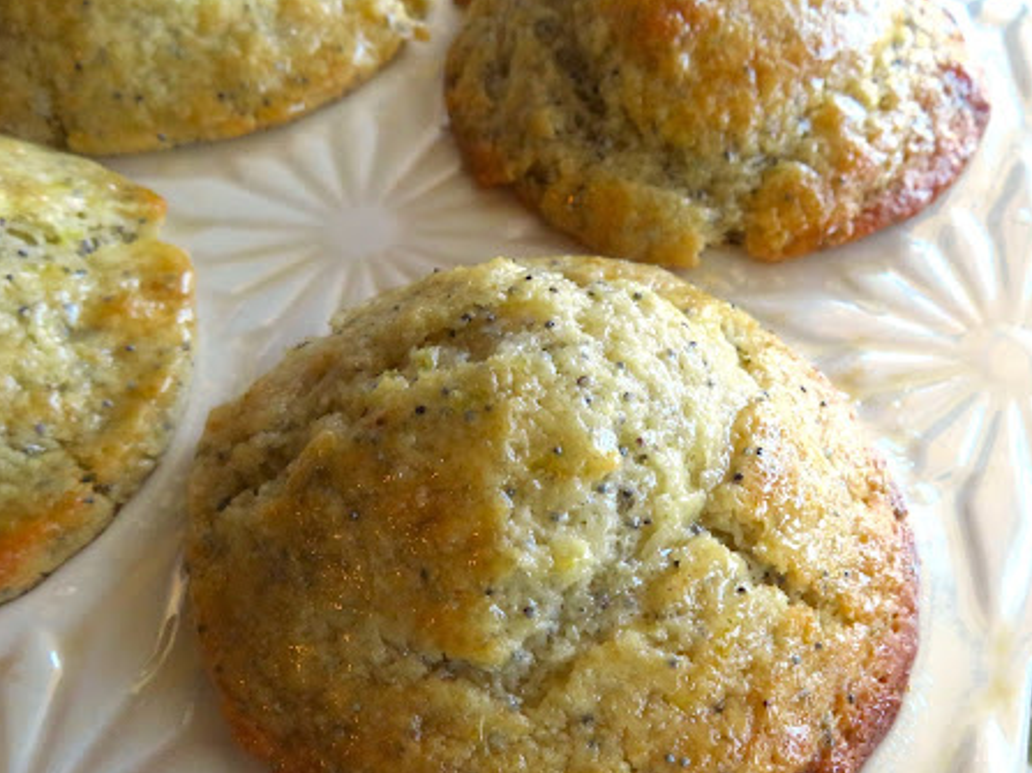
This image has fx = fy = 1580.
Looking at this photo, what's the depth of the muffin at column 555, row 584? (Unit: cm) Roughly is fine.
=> 16
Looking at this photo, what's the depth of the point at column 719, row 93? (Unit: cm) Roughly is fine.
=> 19
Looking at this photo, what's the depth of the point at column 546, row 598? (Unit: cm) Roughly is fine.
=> 16
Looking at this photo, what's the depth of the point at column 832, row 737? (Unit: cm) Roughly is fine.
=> 16
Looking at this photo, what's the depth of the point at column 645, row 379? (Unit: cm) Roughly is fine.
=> 16
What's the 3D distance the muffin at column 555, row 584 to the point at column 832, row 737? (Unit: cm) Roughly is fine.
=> 3
